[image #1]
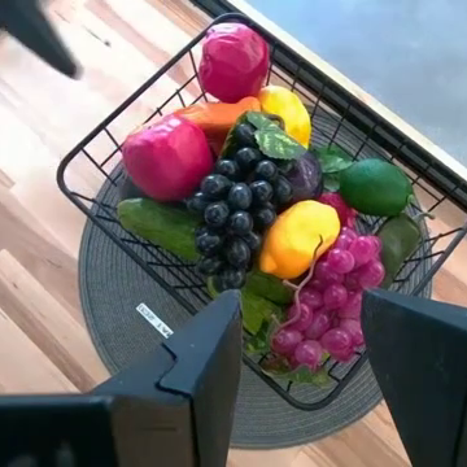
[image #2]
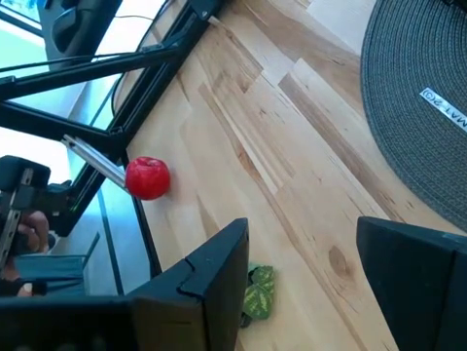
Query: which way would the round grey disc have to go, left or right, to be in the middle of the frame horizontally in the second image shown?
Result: left
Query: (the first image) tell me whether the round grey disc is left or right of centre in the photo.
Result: left
